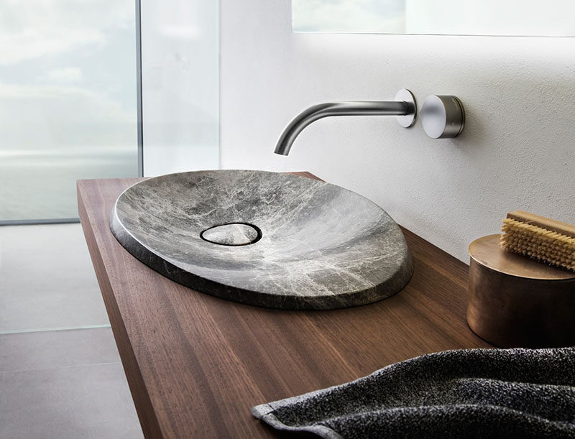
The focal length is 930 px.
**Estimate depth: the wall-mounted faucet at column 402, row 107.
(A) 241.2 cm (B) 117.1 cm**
(B)

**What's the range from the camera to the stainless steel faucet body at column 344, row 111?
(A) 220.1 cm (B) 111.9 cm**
(B)

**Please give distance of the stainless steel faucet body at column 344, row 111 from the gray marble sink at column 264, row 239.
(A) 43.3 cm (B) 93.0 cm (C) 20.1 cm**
(C)

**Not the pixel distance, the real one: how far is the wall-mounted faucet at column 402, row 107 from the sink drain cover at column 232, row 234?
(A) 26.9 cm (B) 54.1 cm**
(A)

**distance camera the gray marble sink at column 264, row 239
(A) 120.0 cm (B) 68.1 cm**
(A)

